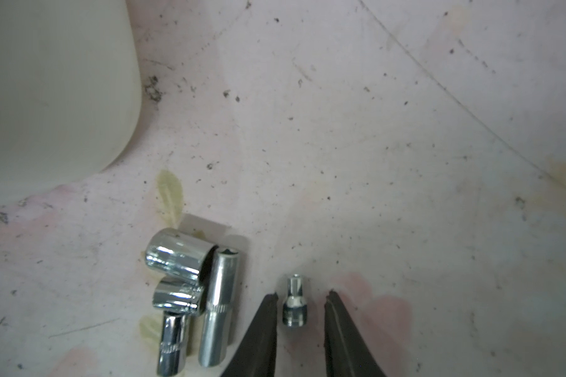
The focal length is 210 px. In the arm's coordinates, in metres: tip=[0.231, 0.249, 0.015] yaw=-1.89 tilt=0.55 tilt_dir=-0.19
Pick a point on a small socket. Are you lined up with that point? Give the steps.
Small socket: pixel (294, 303)
Where the gripper would land: (299, 304)
Gap right in the picture ≈ -0.003 m
Gap up in the picture ≈ 0.001 m
Picture right, in the arm's axes = (cos(yaw), sin(yaw)) = (cos(-1.89), sin(-1.89)) = (-0.314, -0.949)
Picture up, in the arm's axes = (-sin(yaw), cos(yaw)) = (0.949, -0.314)
Move = gap right × picture right + gap up × picture up = -0.003 × (-0.314, -0.949) + 0.001 × (0.949, -0.314) = (0.002, 0.003) m
Goal = tip + move = (0.231, 0.249) + (0.002, 0.003) = (0.233, 0.252) m
Length of the move = √(0.002² + 0.003²) = 0.004 m
Lined up (within 0.02 m)? 0.004 < 0.02, so yes
